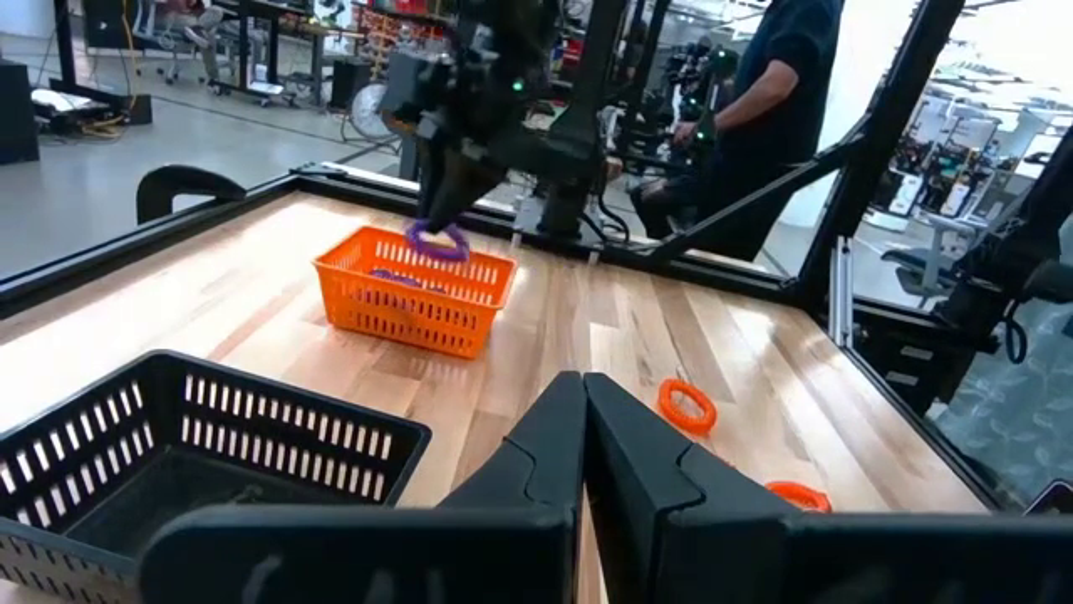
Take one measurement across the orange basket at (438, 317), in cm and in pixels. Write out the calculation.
True size ≈ 14.2 cm
Edge pixels: (317, 268), (497, 311)
Apparent size = sqrt((497 - 317)^2 + (311 - 268)^2) = 185 px
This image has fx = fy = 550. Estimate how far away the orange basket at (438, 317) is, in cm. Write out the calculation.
Depth = focal length * true size / apparent size = 550 * 14.2 / 185 = 42.2 cm
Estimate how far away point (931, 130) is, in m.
3.020
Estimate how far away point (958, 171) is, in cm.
298.5
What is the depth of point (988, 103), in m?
2.865
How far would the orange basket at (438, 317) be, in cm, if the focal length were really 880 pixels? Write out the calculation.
Depth = focal length * true size / apparent size = 880 * 14.2 / 185 = 67.5 cm
